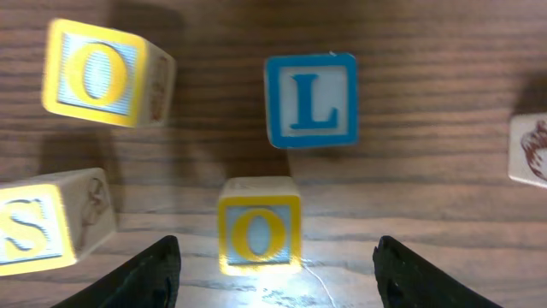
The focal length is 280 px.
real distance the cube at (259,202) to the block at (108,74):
6.4 cm
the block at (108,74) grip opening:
2.9 cm
